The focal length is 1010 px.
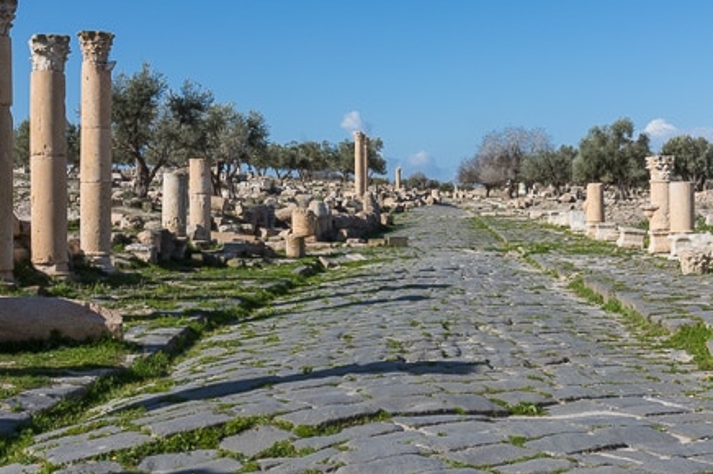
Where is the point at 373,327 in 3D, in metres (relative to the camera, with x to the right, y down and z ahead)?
(0.21, 1.08, 12.06)

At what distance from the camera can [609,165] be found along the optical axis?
233 feet

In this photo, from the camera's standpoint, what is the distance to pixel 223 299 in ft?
49.1

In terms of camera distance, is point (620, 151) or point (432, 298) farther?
point (620, 151)

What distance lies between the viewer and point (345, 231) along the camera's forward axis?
3271cm

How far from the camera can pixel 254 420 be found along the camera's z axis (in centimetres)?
700

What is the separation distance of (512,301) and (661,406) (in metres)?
7.76

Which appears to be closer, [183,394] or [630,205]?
[183,394]

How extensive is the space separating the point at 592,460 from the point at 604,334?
19.9ft

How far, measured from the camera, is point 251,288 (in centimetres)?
1693

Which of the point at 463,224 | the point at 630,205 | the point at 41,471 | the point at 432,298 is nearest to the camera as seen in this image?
the point at 41,471

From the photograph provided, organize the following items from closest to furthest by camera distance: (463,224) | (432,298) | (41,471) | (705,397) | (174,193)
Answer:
1. (41,471)
2. (705,397)
3. (432,298)
4. (174,193)
5. (463,224)

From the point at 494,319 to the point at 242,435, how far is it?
6.71 meters

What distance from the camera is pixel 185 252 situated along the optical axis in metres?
22.1

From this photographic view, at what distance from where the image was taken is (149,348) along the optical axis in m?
10.6

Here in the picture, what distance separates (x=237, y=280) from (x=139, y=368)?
8834 mm

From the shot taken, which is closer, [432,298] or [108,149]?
[432,298]

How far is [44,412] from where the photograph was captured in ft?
25.5

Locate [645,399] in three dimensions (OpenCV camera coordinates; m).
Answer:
(2.21, 1.25, 7.64)

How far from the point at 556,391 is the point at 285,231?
78.0 ft

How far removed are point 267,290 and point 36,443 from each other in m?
10.2

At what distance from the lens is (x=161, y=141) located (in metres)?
44.8

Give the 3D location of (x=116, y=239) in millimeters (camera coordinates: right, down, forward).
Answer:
(-5209, 51, 22233)
